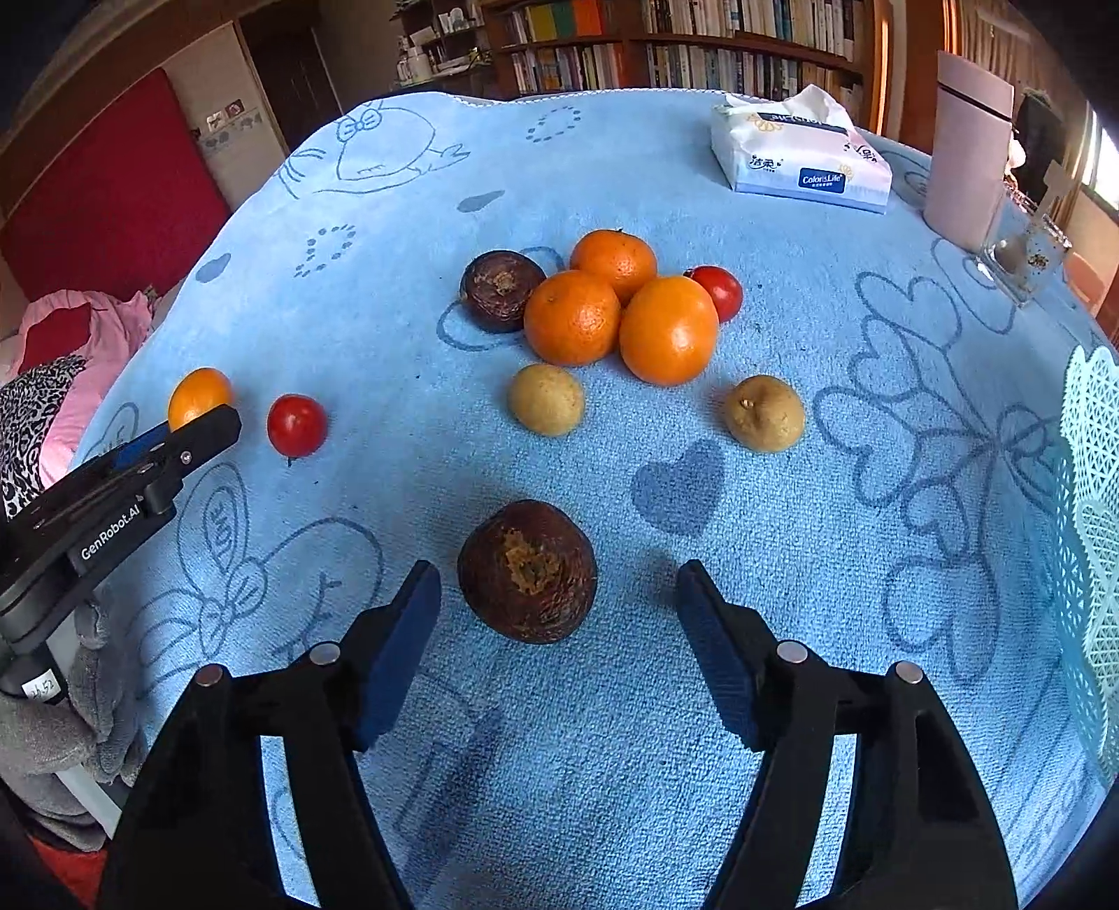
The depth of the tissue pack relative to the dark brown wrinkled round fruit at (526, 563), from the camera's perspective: farther.
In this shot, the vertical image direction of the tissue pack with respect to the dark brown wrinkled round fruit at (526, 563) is up.
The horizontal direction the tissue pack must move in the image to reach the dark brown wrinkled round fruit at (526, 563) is left.
